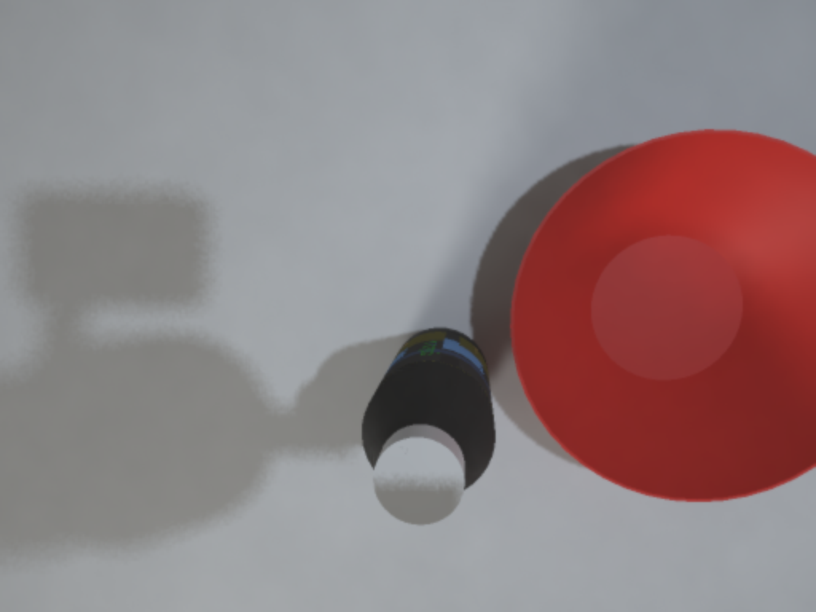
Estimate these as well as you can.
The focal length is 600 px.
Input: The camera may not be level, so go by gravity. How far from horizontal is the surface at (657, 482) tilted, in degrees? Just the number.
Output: 57
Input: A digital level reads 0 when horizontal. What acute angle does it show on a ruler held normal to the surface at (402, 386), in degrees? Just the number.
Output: 25
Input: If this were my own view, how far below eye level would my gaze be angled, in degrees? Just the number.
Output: 81
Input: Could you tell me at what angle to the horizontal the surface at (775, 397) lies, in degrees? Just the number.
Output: 46
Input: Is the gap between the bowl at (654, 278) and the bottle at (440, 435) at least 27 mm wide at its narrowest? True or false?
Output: false
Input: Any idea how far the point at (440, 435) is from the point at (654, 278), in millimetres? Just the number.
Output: 181
